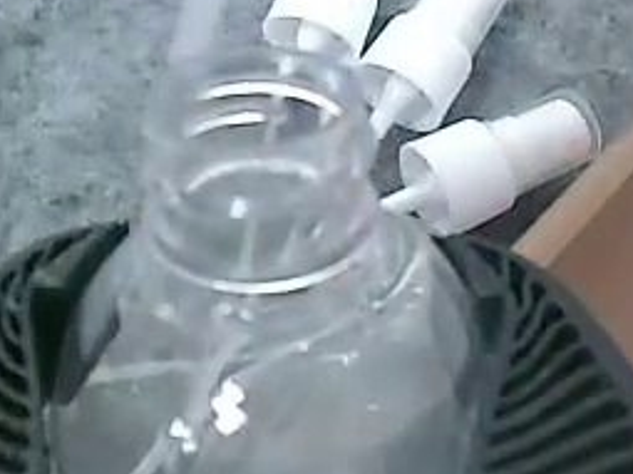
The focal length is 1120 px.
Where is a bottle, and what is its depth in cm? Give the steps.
Location: (261, 445)
Endpoints: (95, 361), (472, 361)
Span in the image = 472 − 95 = 377 px
True span ≈ 3.8 cm
Depth = focal length × true span ÷ span in the image = 1120 × 3.8 ÷ 377 = 11.3 cm
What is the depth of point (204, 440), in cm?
10.8
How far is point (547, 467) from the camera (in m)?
0.094
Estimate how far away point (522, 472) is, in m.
0.094
